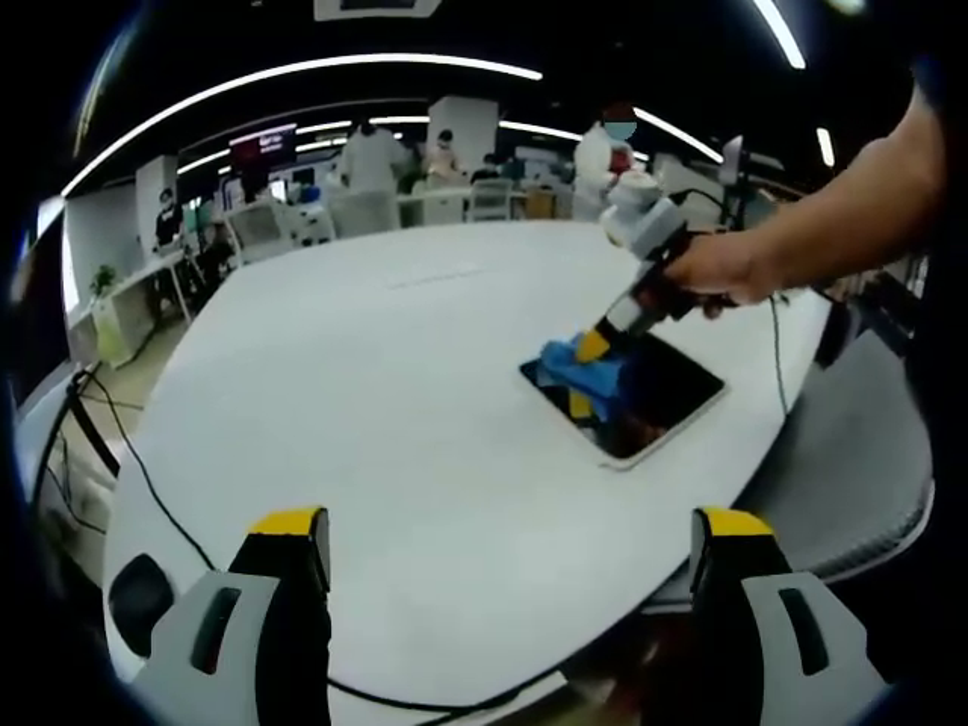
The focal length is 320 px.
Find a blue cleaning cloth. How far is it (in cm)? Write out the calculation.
Location: (593, 378)
Opposite edges: (541, 350), (617, 392)
Span in pixels = √((617 − 541)² + (392 − 350)²) = 87 px
Actual span ≈ 9.2 cm
Distance = focal length × actual span ÷ span in pixels = 320 × 9.2 ÷ 87 = 33.8 cm
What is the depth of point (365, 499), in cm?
21.1
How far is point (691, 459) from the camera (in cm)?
25.1
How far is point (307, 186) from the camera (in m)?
4.271
